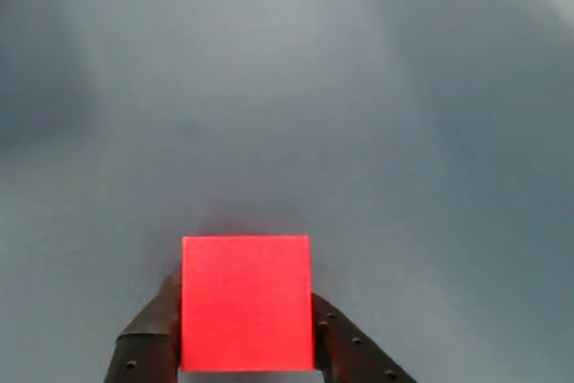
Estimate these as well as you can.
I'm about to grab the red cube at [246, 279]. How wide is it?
3.3 centimetres.
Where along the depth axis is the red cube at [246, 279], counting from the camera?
13.3 centimetres.
